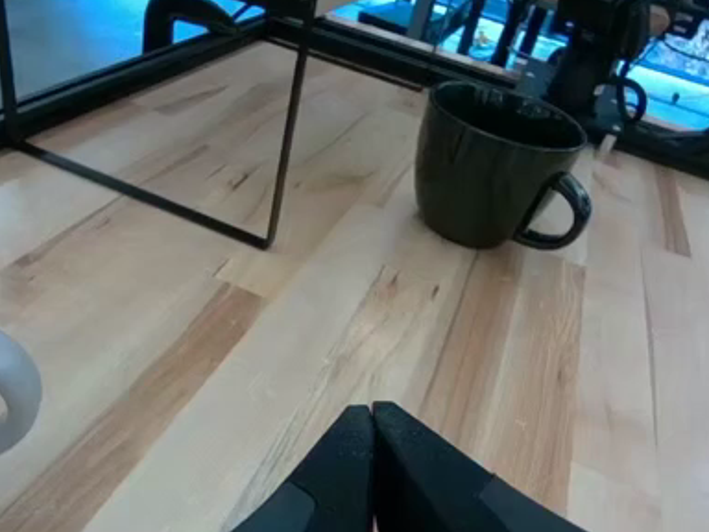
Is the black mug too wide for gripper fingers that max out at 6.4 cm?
yes
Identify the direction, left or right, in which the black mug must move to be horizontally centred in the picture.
left
